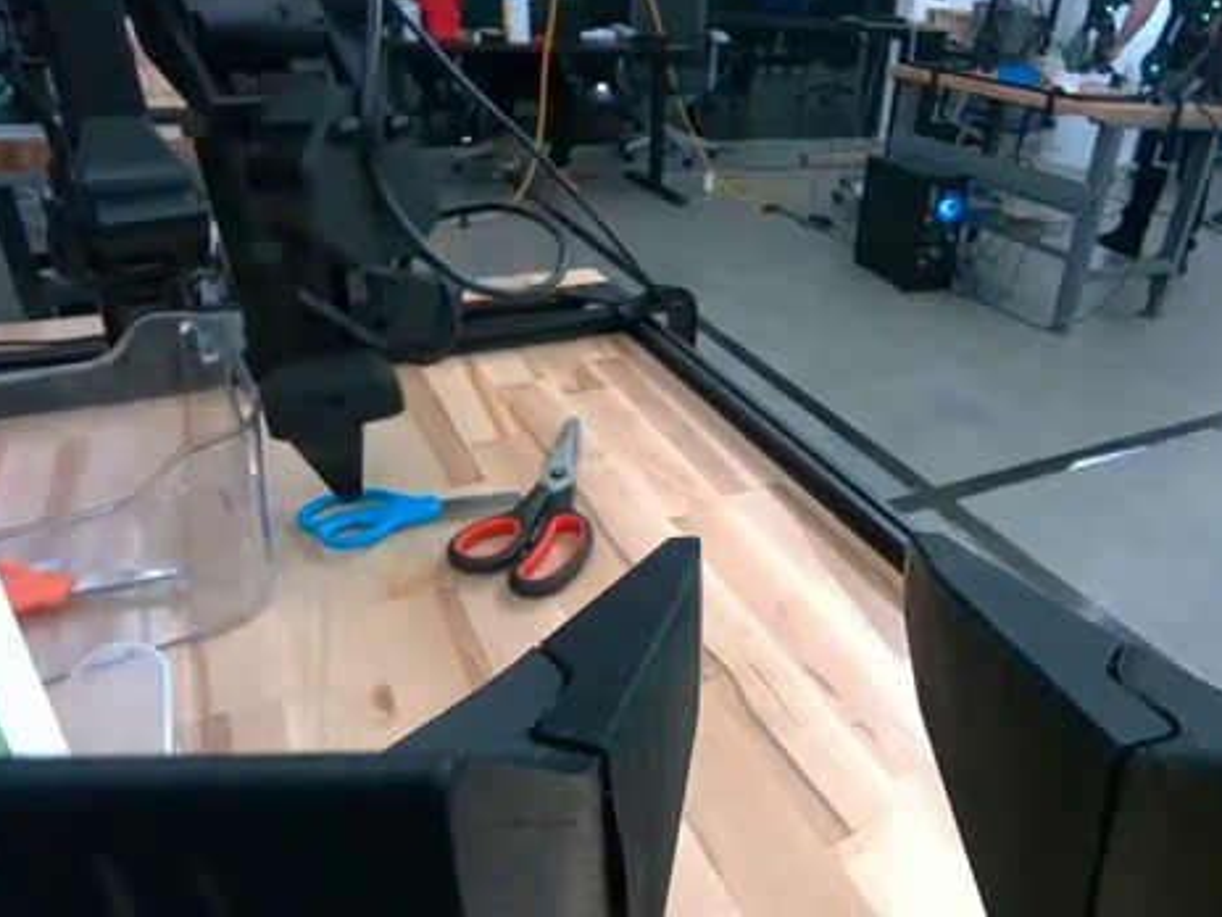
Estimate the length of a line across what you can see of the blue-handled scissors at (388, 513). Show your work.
Real size ≈ 11.7 cm
Edge pixels: (302, 529), (509, 492)
Size in pixels = √((509 − 302)² + (529 − 492)²) = 210 px
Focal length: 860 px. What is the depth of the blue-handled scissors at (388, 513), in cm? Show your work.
Distance from the camera = focal length × real size / size in pixels = 860 × 11.7 / 210 = 47.9 cm
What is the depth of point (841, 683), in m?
0.413
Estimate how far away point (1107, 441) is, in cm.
257.7
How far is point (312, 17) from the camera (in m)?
0.392
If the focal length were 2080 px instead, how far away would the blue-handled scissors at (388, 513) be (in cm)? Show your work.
Distance from the camera = focal length × real size / size in pixels = 2080 × 11.7 / 210 = 115.9 cm
